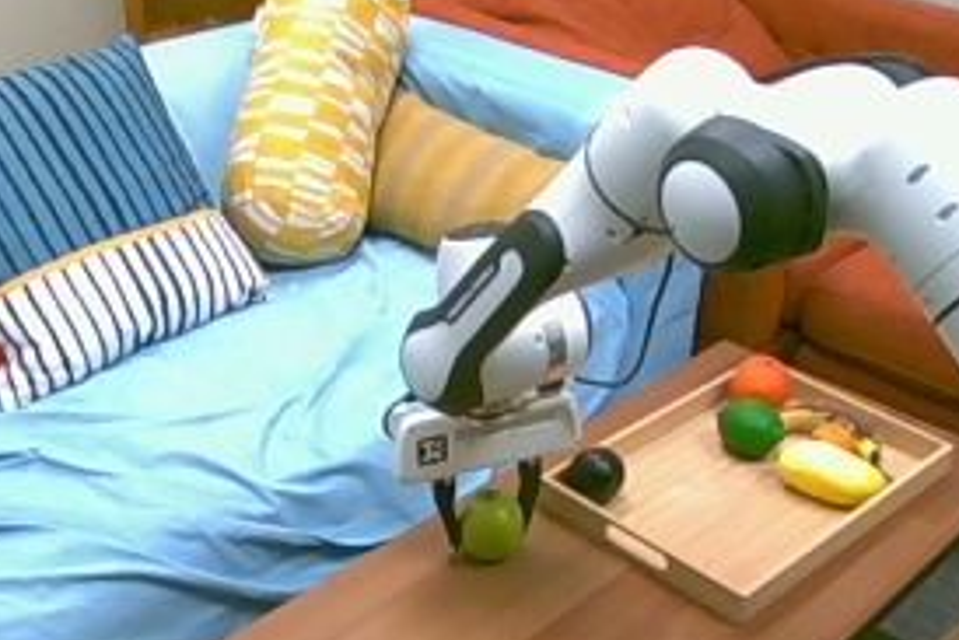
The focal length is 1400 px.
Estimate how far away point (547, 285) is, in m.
1.10
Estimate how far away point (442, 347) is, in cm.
119.7
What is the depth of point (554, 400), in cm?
140.2
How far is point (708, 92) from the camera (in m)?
0.97
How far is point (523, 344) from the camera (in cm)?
122.7
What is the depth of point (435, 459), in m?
1.40
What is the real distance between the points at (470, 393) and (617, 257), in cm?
19.7
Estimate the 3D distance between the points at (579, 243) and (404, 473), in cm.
39.5
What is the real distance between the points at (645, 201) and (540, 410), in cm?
40.9
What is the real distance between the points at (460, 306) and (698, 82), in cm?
28.9
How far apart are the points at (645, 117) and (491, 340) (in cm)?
23.7
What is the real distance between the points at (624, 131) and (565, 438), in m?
0.46
